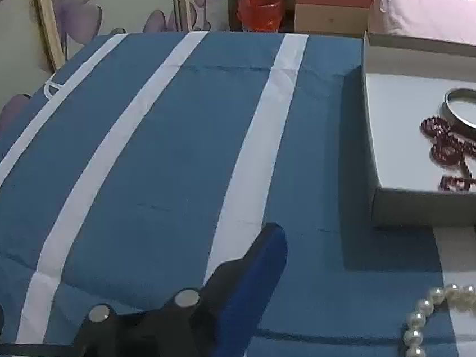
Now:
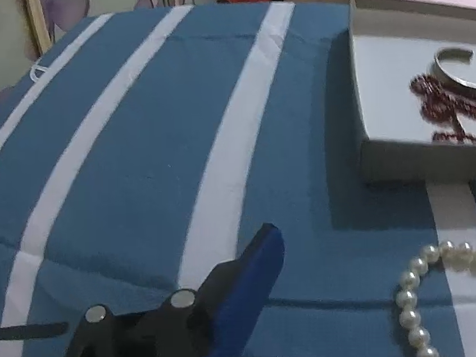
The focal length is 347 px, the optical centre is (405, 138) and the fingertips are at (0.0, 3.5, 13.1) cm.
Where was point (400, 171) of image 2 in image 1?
[410, 217]
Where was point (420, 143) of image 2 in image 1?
[429, 191]
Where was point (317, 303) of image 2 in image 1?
[329, 338]
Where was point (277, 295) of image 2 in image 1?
[290, 330]
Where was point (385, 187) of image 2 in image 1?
[395, 231]
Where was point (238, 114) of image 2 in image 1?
[253, 151]
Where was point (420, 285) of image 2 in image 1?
[426, 324]
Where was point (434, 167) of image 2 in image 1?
[442, 213]
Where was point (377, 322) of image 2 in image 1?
out of view
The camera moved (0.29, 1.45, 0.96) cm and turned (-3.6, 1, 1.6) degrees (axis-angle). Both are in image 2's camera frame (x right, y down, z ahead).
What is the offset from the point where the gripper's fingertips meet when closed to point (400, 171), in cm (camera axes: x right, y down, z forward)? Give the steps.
In image 1: (410, 217)
Lens distortion: too large to triangulate
Estimated depth ≈ 18.8 cm
Right of the camera = (x - centre x) × depth / focal length = (400 - 405) × 18.8 / 347 = -0.3 cm
Down from the camera = (y - centre y) × depth / focal length = (171 - 138) × 18.8 / 347 = 1.8 cm
Offset = (right, down, depth) - fingertips = (-0.3, 1.8, 18.8) - (0.0, 3.5, 13.1) = (-0.3, -1.7, 5.7) cm
Would closing now pinch that exact spot? no
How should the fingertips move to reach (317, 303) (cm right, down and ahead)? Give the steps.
In image 1: (329, 338)
Lens distortion: noticeable, but triangulation still works here
Corrected for the turn = (329, 338) rotated by (3.6, -1, -1.6) degrees = (330, 313)
Shift in x = 330 - 317 = 13 px
Pixels from centre = 330 - 405 = -75 px
Depth = (focal length × move right - pixels from centre × move ahead) / shift = (347 × 0.29 - (-75) × 0.96) / 13 = (100.63 - (-72)) / 13 = 172.63 / 13 = 13.3 cm
Right of the camera ≈ -3.7 cm
Down from the camera ≈ 7.1 cm
Offset = (right, down, depth) - fingertips = (-3.7, 7.1, 13.3) - (0.0, 3.5, 13.1) = (-3.7, 3.6, 0.2) cm
Would closing now pinch that exact spot? no
